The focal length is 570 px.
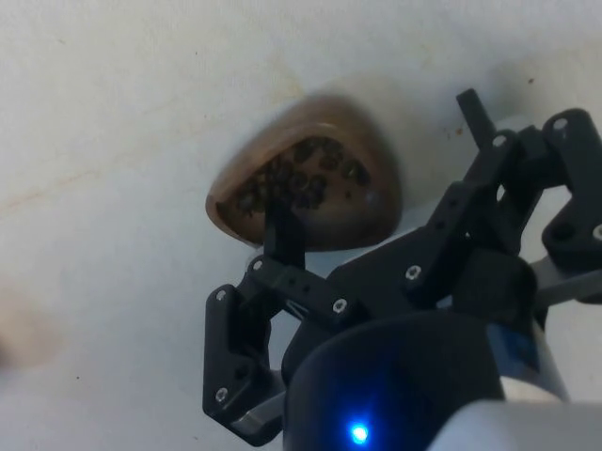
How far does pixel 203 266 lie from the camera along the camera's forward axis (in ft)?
1.095

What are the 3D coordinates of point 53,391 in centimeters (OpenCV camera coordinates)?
(-19.8, 12.3, 45.7)

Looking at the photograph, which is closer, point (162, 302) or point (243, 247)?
point (243, 247)

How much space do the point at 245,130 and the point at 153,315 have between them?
0.162 metres

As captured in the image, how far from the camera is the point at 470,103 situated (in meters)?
0.227

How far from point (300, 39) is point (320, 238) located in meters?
0.099

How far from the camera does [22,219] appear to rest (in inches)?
13.00

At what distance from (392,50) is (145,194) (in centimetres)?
14.9

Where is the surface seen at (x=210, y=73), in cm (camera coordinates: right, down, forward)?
(-4.0, -7.1, 25.1)

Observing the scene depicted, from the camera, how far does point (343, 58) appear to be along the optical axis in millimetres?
236

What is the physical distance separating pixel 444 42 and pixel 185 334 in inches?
9.80

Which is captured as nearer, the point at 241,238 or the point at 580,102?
the point at 580,102

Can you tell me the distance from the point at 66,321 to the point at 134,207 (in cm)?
13.0

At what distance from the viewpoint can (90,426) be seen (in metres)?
0.486

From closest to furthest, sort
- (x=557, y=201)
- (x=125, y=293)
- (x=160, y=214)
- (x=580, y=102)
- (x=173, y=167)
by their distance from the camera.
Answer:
(x=580, y=102), (x=557, y=201), (x=173, y=167), (x=160, y=214), (x=125, y=293)

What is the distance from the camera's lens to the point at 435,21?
0.221 meters

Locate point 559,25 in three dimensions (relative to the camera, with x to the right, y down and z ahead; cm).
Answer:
(9.6, -7.8, 21.5)

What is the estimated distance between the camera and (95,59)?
255mm

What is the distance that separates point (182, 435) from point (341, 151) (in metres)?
0.316

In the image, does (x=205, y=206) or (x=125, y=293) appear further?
(x=125, y=293)

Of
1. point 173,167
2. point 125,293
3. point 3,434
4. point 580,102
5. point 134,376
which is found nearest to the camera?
point 580,102

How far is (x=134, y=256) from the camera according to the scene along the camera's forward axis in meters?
0.337

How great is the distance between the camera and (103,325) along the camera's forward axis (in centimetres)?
38.7
